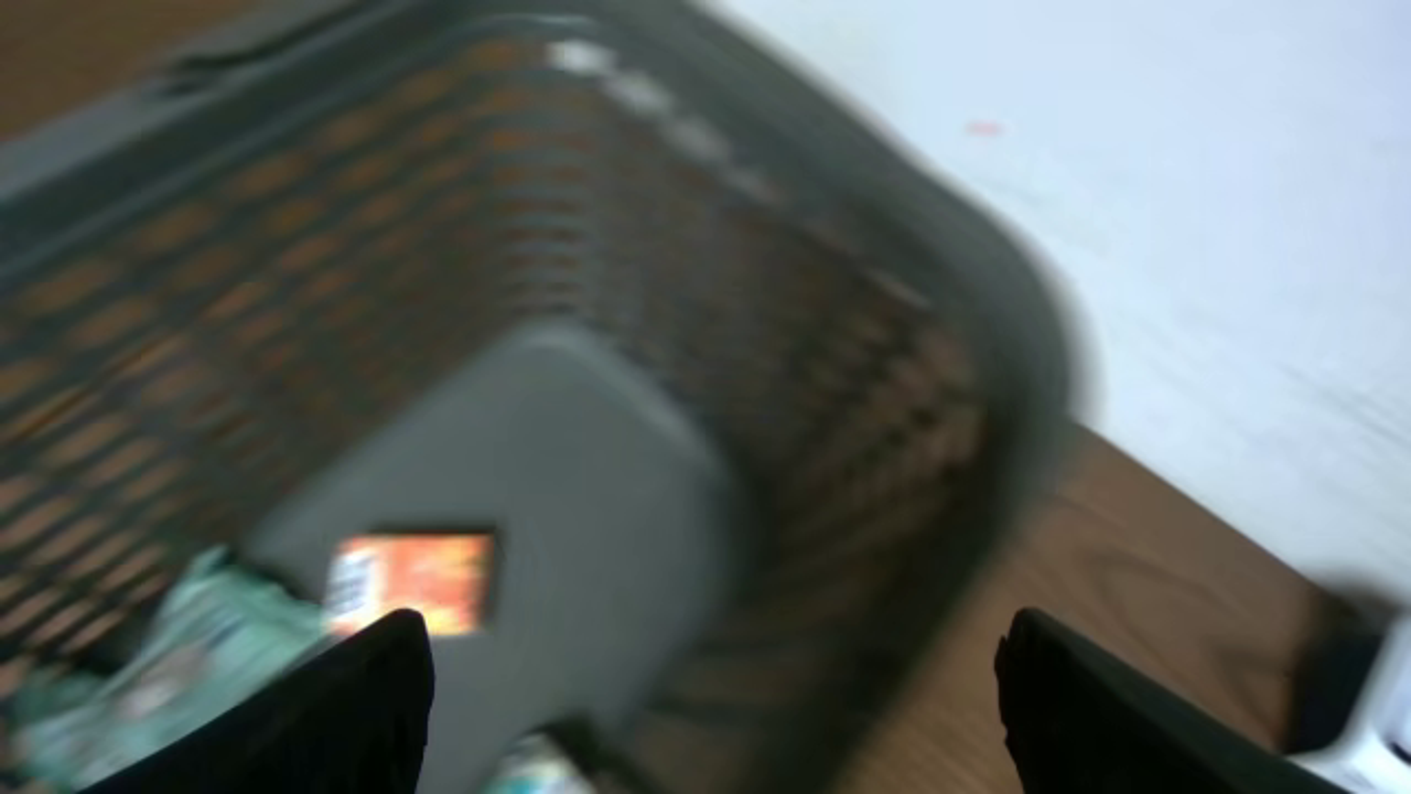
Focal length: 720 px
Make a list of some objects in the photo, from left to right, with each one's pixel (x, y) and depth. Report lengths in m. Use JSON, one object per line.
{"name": "green plastic bag", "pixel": [221, 634], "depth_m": 0.349}
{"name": "orange and white box", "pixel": [444, 578], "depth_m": 0.395}
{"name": "gray plastic basket", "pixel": [739, 400], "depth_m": 0.421}

